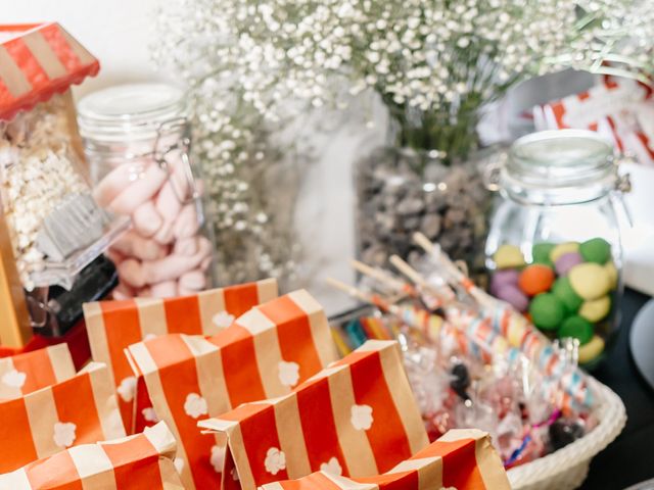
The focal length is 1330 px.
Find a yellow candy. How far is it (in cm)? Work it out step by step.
Location: (590, 280)
Endpoints: (569, 272), (609, 289)
Apparent size = √((609 - 569)² + (289 - 272)²) = 43 px
Real size ≈ 3.5 cm
Distance = focal length × real size / apparent size = 1330 × 3.5 / 43 = 108.3 cm
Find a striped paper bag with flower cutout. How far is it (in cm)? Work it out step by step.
Location: (159, 322)
Endpoints: (96, 360), (272, 279)
Apparent size = √((272 - 96)² + (360 - 279)²) = 194 px
Real size ≈ 13.3 cm
Distance = focal length × real size / apparent size = 1330 × 13.3 / 194 = 91.2 cm
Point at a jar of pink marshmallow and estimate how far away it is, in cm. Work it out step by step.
Location: (147, 188)
Endpoints: (125, 86), (174, 294)
Apparent size = √((174 - 125)² + (294 - 86)²) = 214 px
Real size ≈ 16.0 cm
Distance = focal length × real size / apparent size = 1330 × 16.0 / 214 = 99.4 cm
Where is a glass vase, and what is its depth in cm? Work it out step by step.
Location: (420, 205)
Endpoints: (357, 196), (486, 214)
Apparent size = √((486 - 357)² + (214 - 196)²) = 130 px
Real size ≈ 11.4 cm
Distance = focal length × real size / apparent size = 1330 × 11.4 / 130 = 116.6 cm
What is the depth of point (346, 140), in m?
1.21
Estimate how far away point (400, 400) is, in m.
0.85
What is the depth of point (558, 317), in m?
1.08
